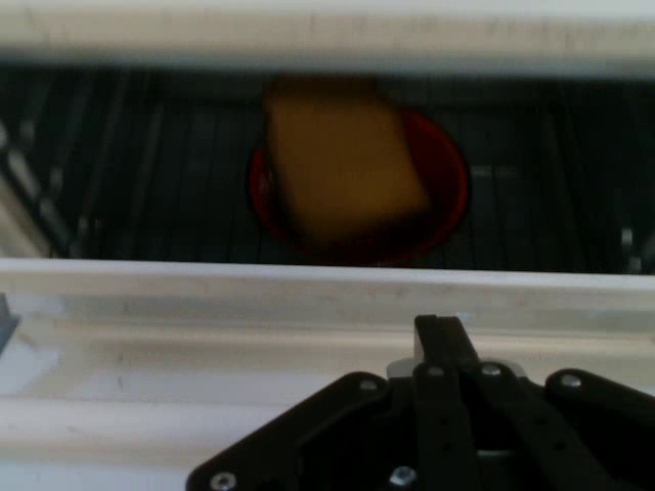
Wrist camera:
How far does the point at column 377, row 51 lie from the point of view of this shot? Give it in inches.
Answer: The depth is 8.7 inches.
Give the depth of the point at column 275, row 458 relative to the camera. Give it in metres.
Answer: Roughly 0.108 metres from the viewpoint.
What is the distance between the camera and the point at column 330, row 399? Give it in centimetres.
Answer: 12.6 centimetres from the camera.
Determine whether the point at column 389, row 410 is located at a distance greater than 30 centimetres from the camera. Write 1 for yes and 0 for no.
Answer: 0
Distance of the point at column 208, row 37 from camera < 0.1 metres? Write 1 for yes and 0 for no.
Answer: 0
